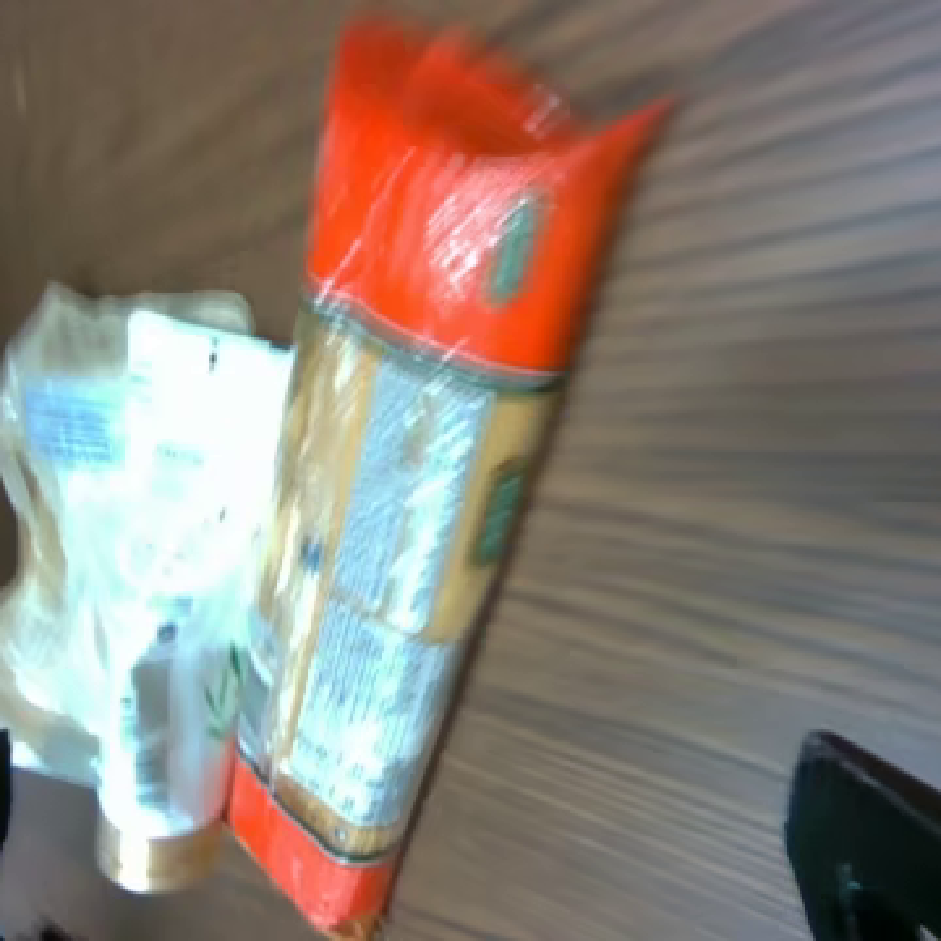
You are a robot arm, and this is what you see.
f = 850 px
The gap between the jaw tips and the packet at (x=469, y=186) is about 5.3in.
